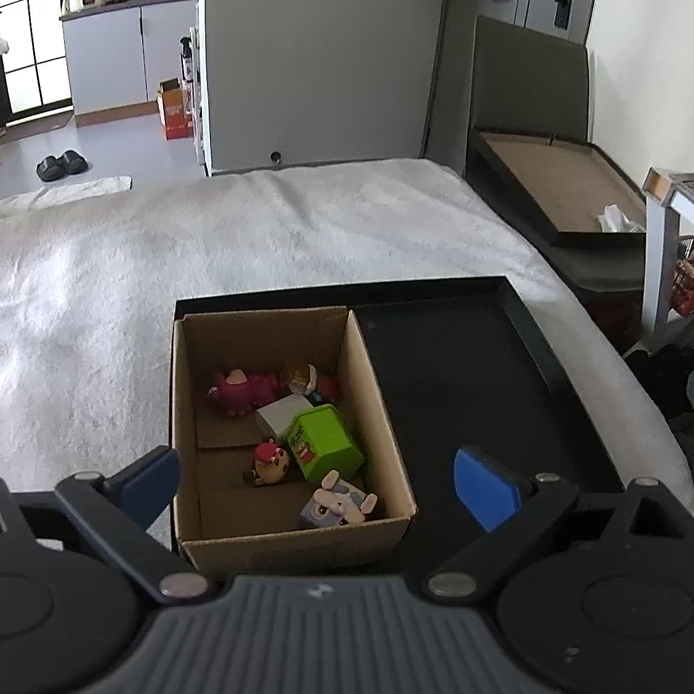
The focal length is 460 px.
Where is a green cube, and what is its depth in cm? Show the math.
Position in the image: (324, 443)
Endpoints: (303, 412), (339, 476)
Size in pixels = sqrt((339 - 303)^2 + (476 - 412)^2) = 73 px
True size ≈ 6.0 cm
Distance = focal length * true size / size in pixels = 460 * 6.0 / 73 = 37.8 cm
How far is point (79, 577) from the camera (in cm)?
5.6
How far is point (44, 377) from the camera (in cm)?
44.3
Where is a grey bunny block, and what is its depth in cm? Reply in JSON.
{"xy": [339, 504], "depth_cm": 31.9}
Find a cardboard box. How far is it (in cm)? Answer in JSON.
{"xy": [290, 538], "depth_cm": 25.5}
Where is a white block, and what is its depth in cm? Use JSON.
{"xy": [281, 415], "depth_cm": 39.3}
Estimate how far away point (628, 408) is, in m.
0.45
